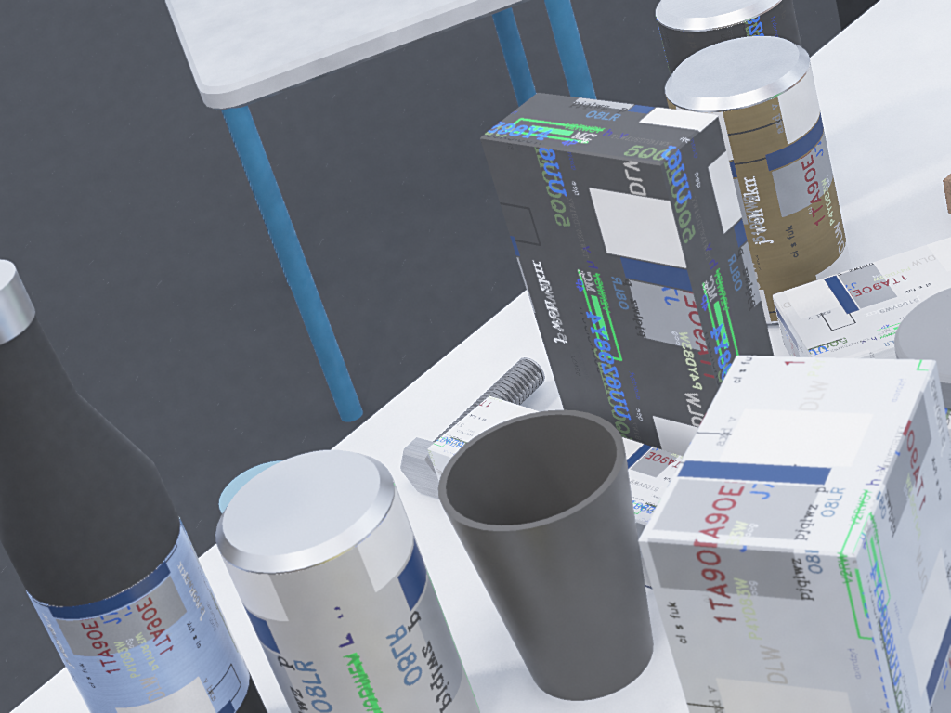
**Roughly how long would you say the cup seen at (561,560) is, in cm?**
10.9

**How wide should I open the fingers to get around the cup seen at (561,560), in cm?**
6.1

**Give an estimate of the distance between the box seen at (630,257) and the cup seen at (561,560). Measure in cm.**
12.9

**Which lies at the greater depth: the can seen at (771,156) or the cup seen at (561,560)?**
can

